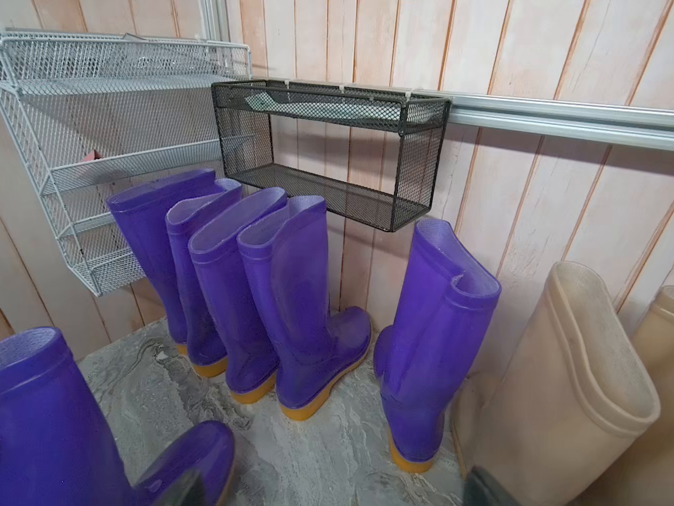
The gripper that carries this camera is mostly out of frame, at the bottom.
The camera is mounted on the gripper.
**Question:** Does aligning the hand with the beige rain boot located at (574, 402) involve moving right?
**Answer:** yes

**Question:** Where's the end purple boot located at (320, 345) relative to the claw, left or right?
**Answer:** left

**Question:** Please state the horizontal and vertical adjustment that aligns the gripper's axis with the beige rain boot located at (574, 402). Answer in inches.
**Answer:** right by 6 and down by 3

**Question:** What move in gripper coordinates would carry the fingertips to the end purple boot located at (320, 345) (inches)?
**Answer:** left by 1, down by 7 and forward by 13

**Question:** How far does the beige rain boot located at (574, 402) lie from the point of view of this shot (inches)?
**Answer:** 9

